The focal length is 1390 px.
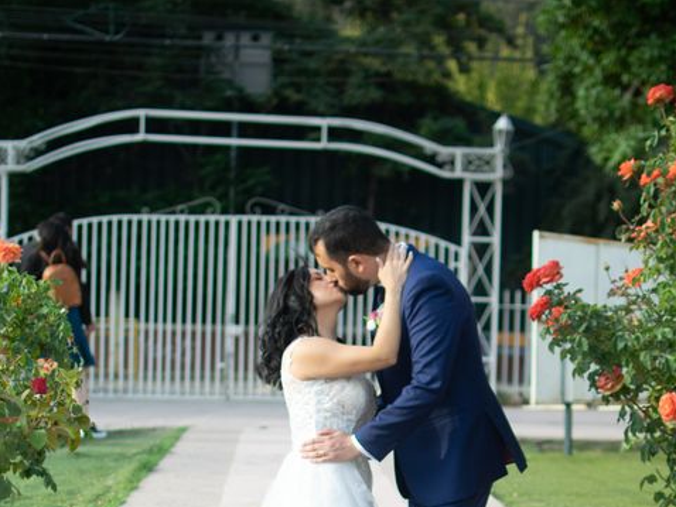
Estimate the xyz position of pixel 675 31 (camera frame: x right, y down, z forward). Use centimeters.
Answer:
(339, -223, 1398)

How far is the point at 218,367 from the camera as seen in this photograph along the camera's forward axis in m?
15.3

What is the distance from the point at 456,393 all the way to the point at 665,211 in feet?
7.54

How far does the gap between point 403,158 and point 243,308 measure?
246 cm

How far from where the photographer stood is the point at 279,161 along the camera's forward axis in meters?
25.4

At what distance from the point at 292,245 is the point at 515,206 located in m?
8.67

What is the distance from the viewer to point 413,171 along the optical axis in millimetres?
25545

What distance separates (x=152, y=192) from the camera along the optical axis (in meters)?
24.8

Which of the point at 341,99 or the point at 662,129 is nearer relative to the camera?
the point at 662,129

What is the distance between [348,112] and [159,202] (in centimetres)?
418

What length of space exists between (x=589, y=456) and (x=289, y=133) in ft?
52.6

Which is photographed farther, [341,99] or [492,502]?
[341,99]

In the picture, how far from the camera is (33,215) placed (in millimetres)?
24568

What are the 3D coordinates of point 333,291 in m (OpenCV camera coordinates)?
(-0.02, 0.13, 4.70)

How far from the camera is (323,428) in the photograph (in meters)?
4.70

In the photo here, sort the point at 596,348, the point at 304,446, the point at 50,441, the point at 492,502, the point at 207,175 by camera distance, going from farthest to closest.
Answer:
the point at 207,175, the point at 492,502, the point at 596,348, the point at 304,446, the point at 50,441

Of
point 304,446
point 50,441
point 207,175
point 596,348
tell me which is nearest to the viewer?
point 50,441

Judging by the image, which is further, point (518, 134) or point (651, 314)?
point (518, 134)

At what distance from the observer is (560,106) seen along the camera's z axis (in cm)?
1667

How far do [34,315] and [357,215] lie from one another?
8.65ft

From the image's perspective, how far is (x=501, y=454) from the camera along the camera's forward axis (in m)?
4.59

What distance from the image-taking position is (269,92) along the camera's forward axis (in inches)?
1013

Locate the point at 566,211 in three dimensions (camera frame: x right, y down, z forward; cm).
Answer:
(404, -75, 2459)
